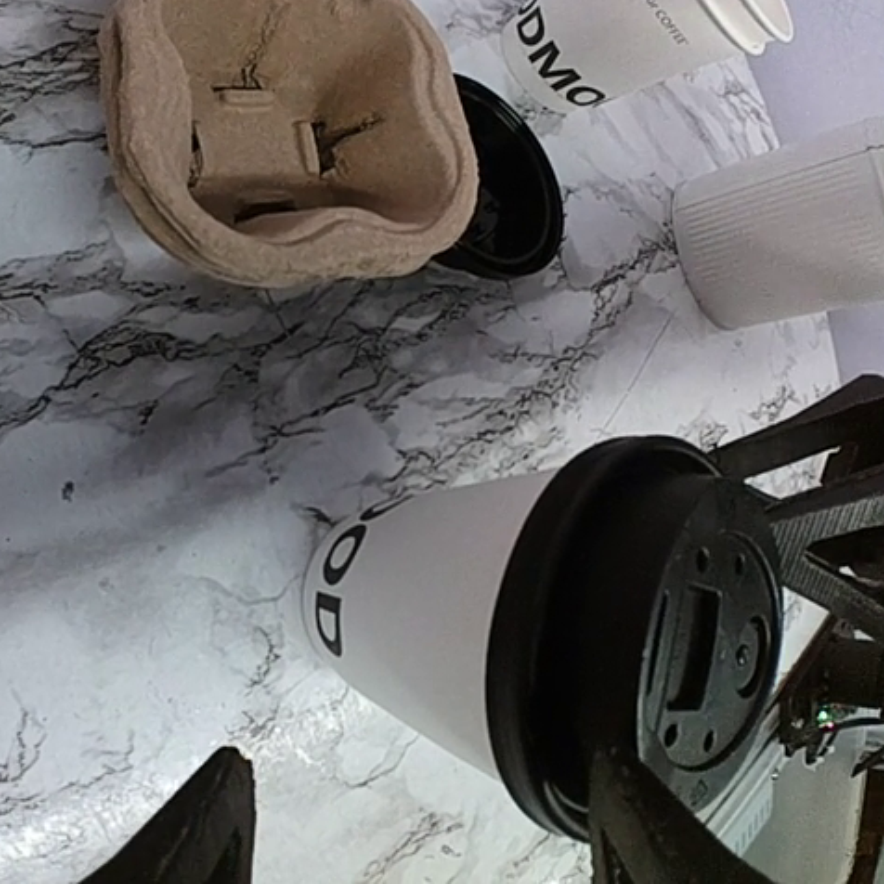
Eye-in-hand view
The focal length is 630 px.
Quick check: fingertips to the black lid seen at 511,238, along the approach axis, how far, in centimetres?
20 cm
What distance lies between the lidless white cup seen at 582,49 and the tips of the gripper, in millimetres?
288 mm
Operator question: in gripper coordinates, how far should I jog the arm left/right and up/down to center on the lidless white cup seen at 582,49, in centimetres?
8 cm right; 15 cm up
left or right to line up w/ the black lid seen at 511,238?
Right
